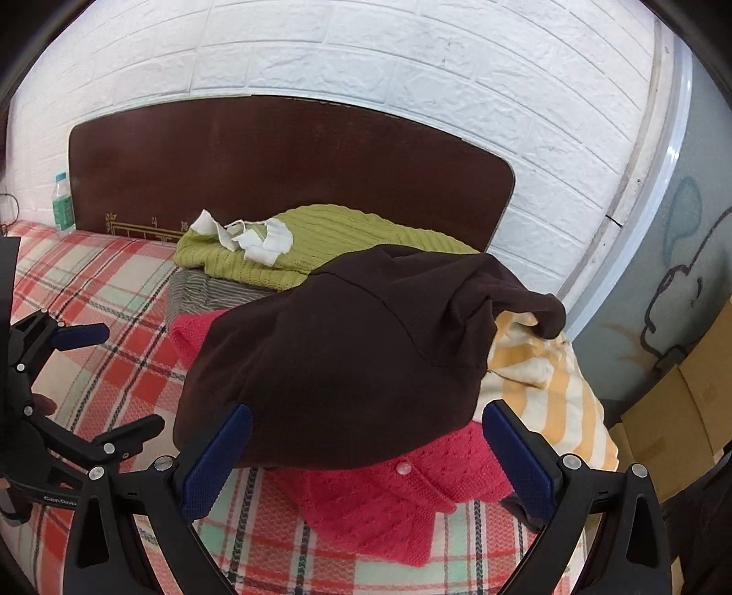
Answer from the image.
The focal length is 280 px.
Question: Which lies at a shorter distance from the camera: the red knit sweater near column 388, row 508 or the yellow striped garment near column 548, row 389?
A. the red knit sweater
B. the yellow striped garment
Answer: A

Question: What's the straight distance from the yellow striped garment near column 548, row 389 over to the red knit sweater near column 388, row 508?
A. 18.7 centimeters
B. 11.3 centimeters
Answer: A

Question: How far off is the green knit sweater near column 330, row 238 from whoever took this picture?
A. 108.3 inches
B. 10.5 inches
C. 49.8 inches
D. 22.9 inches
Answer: B

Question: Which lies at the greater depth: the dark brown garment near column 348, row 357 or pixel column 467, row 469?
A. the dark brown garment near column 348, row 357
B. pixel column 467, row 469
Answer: B

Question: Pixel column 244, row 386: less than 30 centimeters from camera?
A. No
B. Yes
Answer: B

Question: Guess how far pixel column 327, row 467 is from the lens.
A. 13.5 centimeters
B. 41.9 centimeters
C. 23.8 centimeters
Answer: A

